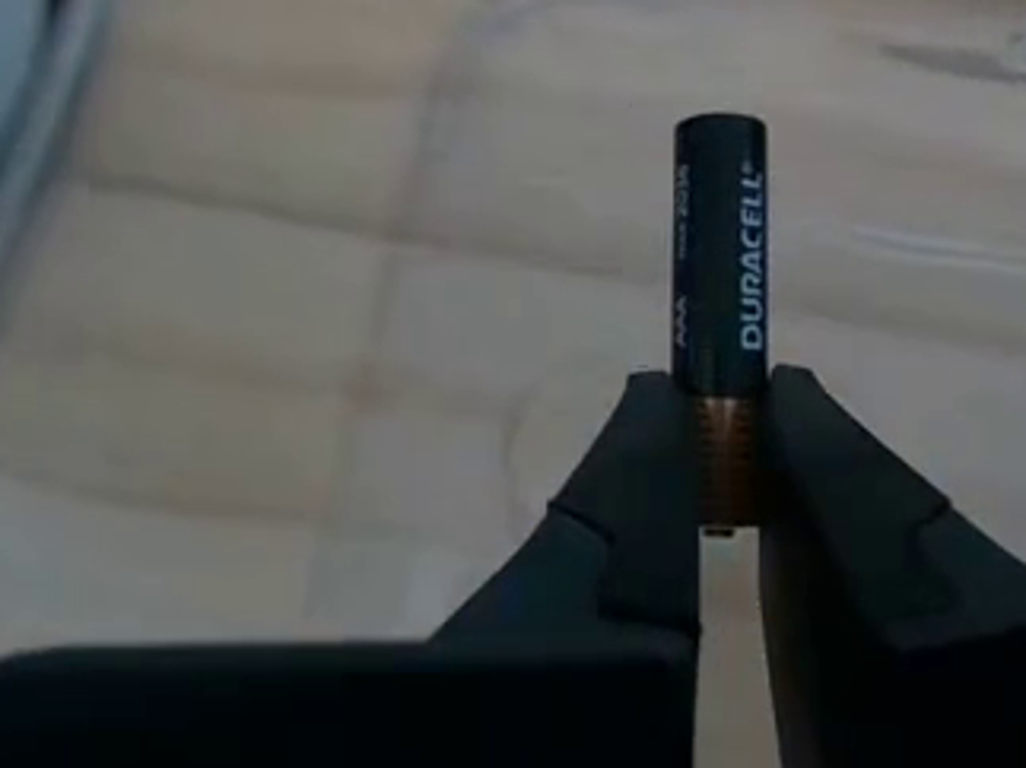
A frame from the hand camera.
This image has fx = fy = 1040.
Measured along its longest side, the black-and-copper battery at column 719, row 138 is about 4.3 centimetres.
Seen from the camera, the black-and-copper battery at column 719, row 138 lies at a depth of 11.0 centimetres.
